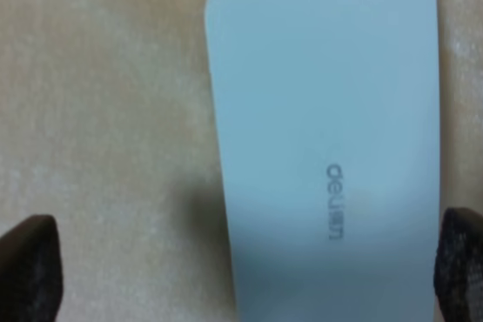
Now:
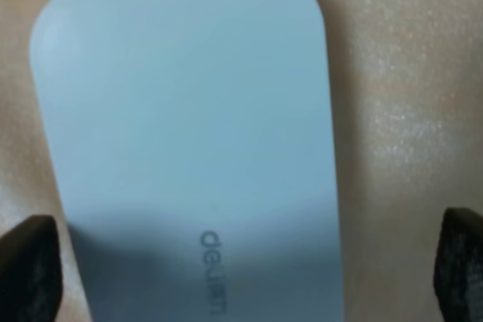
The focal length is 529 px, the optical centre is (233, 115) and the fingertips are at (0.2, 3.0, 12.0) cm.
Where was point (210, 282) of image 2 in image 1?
[331, 209]
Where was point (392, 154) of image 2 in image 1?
[471, 122]
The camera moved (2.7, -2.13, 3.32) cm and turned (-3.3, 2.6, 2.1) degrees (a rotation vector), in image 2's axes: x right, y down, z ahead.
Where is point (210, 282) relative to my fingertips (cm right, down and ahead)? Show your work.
Same point in image 1: (331, 209)
Lens distortion: small
Corrected for the turn = (331, 209) rotated by (3.3, -2.6, -2.1) degrees = (308, 174)
Parallax in y = 174 - 282 = -108 px
Pixels from centre = 174 - 115 = 59 px
Depth = (focal length * move down - pixels from centre * move ahead) / parallax = (529 * (-2.13) - 59 * 3.32) / (-108) = (-1126.77 - 195.88) / (-108) = -1322.65 / (-108) = 12.2 cm
Right of the camera = (x - centre x) * depth / focal length = (210 - 233) * 12.2 / 529 = -0.5 cm
Down from the camera = (y - centre y) * depth / focal length = (282 - 115) * 12.2 / 529 = 3.9 cm
Offset = (right, down, depth) - fingertips = (-0.5, 3.9, 12.2) - (0.2, 3.0, 12.0) = (-0.7, 0.9, 0.2) cm
Would the fingertips close on that exact spot? yes
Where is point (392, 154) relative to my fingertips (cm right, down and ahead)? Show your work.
Same point in image 1: (471, 122)
Lens distortion: small
Corrected for the turn = (471, 122) rotated by (3.3, -2.6, -2.1) degrees = (443, 84)
Parallax in y = 84 - 154 = -70 px
Pixels from centre = 84 - 115 = -31 px
Depth = (focal length * move down - pixels from centre * move ahead) / parallax = (529 * (-2.13) - (-31) * 3.32) / (-70) = (-1126.77 - (-102.92)) / (-70) = -1023.85 / (-70) = 14.6 cm
Right of the camera = (x - centre x) * depth / focal length = (392 - 233) * 14.6 / 529 = 4.4 cm
Down from the camera = (y - centre y) * depth / focal length = (154 - 115) * 14.6 / 529 = 1.1 cm
Offset = (right, down, depth) - fingertips = (4.4, 1.1, 14.6) - (0.2, 3.0, 12.0) = (4.2, -1.9, 2.6) cm
Would the fingertips close on that exact spot? no
